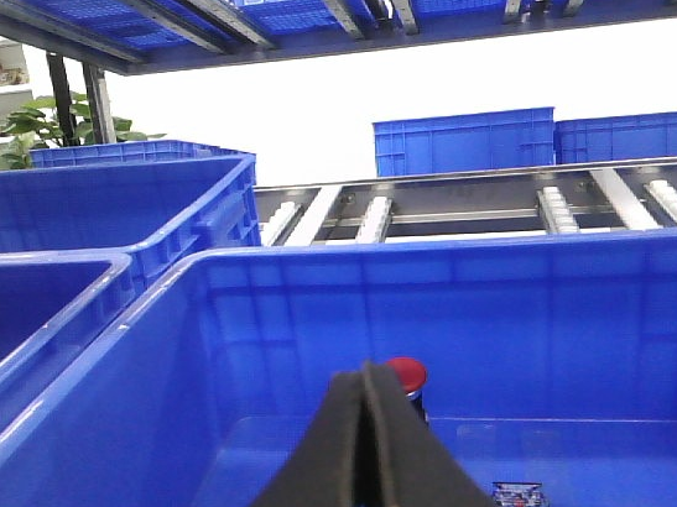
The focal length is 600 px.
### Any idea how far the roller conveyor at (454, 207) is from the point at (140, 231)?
46.2 cm or so.

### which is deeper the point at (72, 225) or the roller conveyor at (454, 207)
The roller conveyor at (454, 207) is further.

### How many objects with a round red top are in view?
There is one.

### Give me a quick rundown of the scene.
The gripper is reaching into a large blue plastic bin that holds a couple of small items. More blue bins sit to the left and on a metal rack with rollers behind it. The background is mostly a bright white wall, with some greenery at the left.

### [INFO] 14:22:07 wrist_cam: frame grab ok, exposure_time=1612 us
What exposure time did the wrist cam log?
1612 us

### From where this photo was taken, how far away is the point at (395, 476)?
Around 7.8 cm.

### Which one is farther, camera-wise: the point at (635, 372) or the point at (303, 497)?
Probably the point at (635, 372).

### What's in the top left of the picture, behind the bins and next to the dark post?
It's a plant with green leaves.

